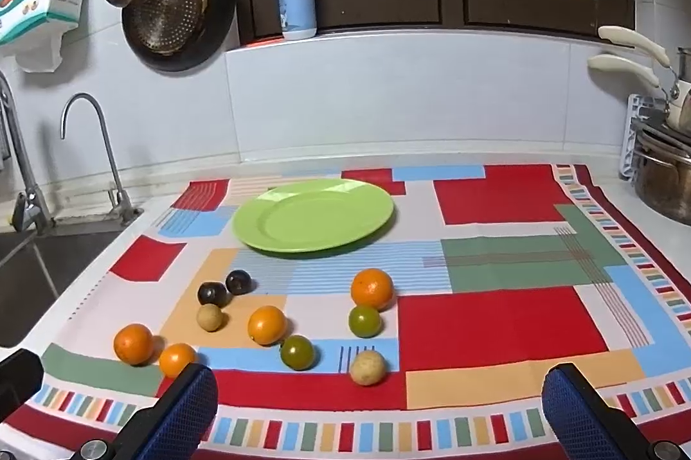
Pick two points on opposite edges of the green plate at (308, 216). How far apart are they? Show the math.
Actual size ≈ 21.7 cm
Opposite edges: (233, 227), (392, 203)
Size in the image = √((392 − 233)² + (227 − 203)²) = 161 px
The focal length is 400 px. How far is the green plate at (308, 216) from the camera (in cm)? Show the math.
Distance = focal length × actual size / size in the image = 400 × 21.7 / 161 = 53.9 cm
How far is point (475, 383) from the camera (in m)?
0.289
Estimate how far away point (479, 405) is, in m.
0.270
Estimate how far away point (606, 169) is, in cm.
64.9
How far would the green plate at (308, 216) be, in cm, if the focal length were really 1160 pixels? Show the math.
Distance = focal length × actual size / size in the image = 1160 × 21.7 / 161 = 156.3 cm
